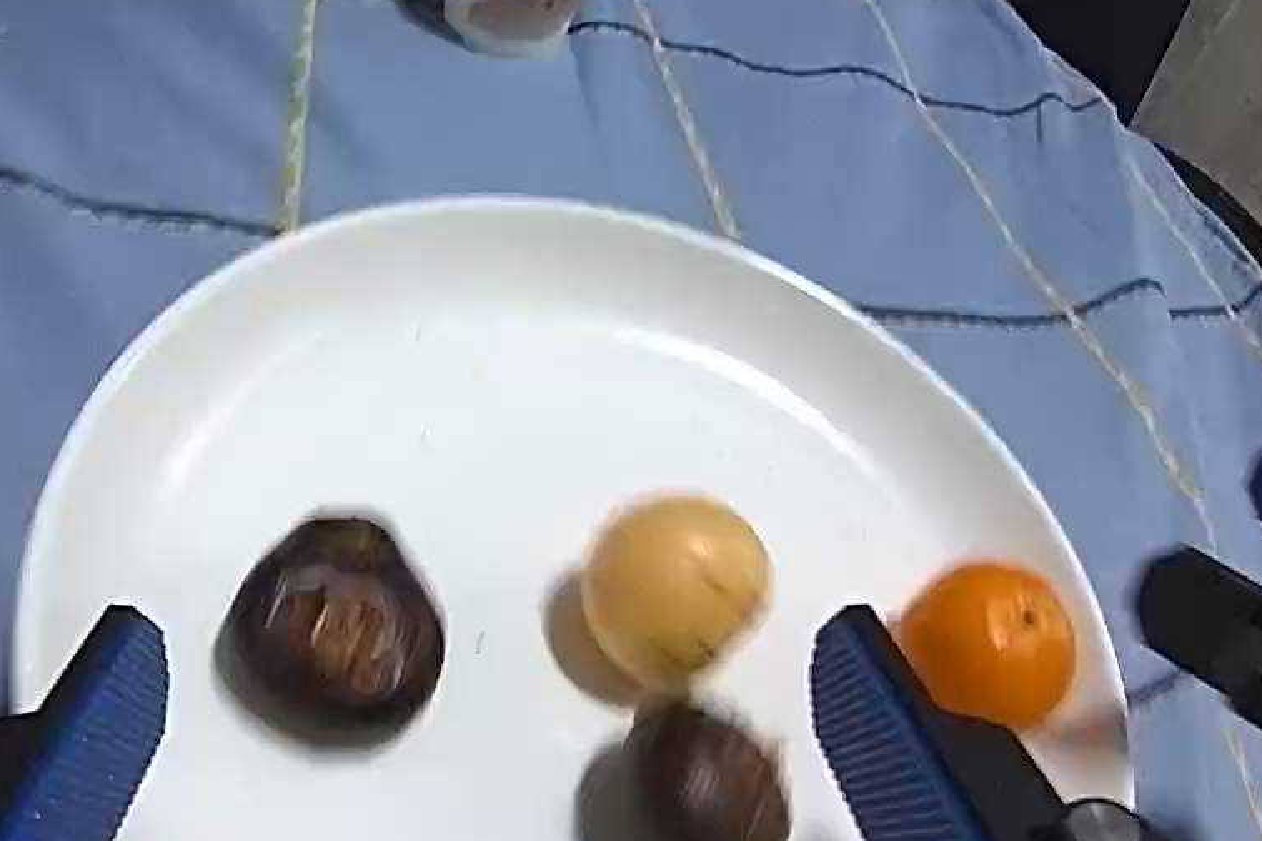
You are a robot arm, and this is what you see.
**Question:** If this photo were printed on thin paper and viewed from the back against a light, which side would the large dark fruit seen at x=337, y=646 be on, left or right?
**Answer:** right

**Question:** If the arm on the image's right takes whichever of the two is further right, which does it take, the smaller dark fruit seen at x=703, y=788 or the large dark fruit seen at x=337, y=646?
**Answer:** the smaller dark fruit

